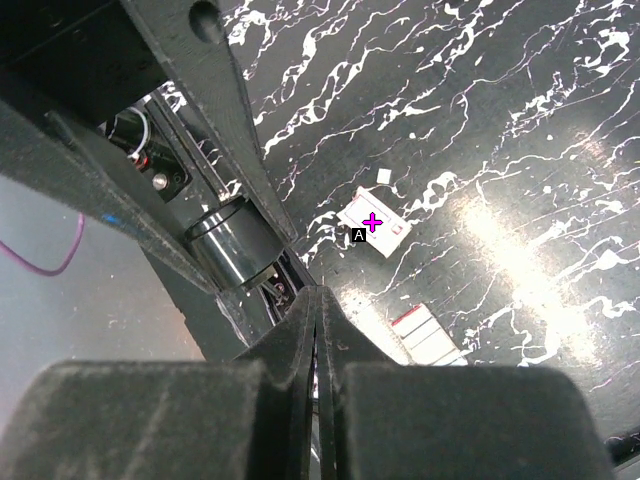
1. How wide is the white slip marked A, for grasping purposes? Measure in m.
0.039 m
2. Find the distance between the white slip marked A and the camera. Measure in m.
0.396 m
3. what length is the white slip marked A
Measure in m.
0.064 m
